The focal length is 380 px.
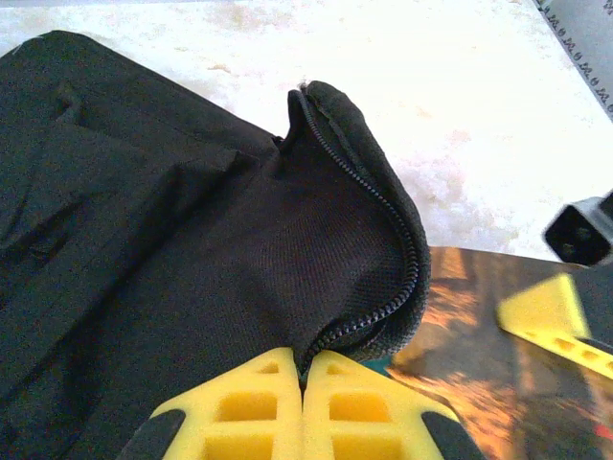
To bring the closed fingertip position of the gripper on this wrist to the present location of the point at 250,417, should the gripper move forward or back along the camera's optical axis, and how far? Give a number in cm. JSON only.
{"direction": "back", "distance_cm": 2.0}

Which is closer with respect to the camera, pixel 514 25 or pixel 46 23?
pixel 46 23

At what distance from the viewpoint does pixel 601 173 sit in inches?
21.75

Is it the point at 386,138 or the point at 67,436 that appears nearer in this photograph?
the point at 67,436

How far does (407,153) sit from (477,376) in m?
0.338

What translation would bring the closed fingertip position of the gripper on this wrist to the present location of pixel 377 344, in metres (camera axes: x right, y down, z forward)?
(0.021, -0.004, 0.010)

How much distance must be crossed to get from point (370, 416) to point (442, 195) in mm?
440

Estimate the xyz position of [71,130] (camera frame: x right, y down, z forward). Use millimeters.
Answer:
(-194, -87, 316)

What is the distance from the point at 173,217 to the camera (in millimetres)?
319

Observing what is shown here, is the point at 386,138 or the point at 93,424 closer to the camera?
the point at 93,424

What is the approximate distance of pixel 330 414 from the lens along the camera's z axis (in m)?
0.066

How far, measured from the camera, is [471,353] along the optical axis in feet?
0.669

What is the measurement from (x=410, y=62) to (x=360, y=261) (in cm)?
52.8

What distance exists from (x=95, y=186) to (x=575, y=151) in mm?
636

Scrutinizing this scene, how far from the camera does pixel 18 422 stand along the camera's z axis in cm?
24.6

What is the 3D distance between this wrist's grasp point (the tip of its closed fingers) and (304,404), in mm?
27

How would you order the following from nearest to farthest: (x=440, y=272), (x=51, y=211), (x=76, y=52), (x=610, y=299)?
(x=610, y=299)
(x=440, y=272)
(x=51, y=211)
(x=76, y=52)

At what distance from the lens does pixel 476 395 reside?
195 millimetres

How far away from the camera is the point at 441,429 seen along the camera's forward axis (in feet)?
0.193

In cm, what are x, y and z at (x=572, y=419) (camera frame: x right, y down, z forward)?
(13.2, 9.0, 18.1)

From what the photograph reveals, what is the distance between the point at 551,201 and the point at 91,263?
554mm

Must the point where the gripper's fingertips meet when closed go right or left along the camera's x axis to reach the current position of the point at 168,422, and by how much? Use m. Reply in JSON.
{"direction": "left", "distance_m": 0.022}

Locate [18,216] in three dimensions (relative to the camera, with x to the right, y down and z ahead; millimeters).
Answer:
(-217, -13, 287)

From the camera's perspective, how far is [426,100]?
0.525 meters

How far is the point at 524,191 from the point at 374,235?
1.609ft

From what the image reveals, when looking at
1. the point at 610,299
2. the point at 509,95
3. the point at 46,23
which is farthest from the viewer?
the point at 509,95

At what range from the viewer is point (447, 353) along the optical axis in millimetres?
207
